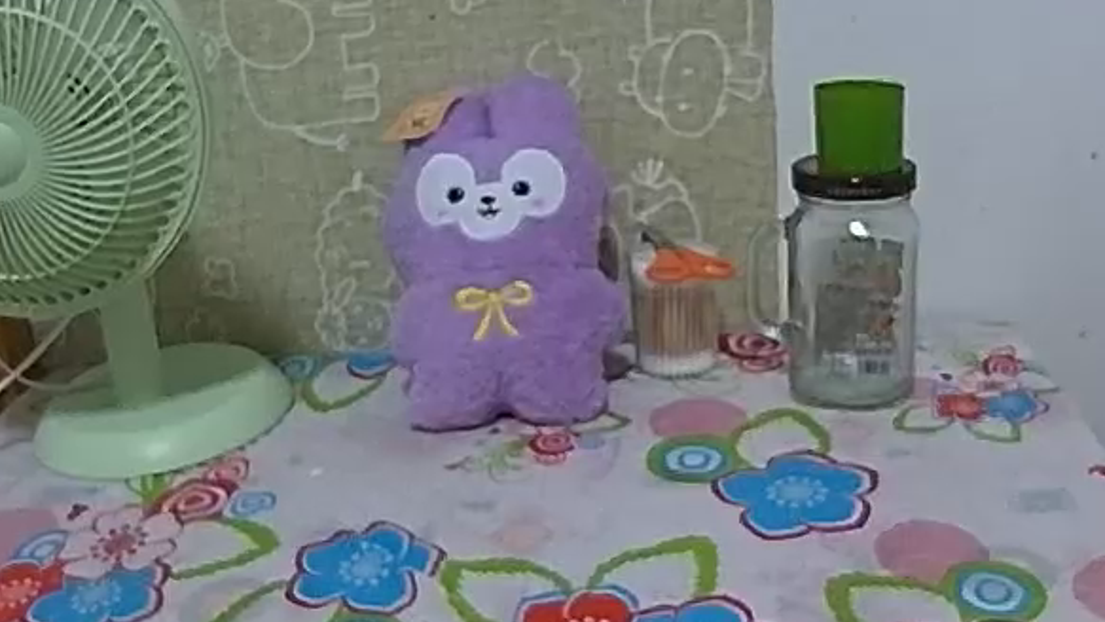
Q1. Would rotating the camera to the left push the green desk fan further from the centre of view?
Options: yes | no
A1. no

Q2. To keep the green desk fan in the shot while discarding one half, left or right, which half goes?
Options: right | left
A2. right

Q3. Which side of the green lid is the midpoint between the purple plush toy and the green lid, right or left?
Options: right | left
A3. left

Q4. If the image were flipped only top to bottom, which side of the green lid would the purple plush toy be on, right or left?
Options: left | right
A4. left

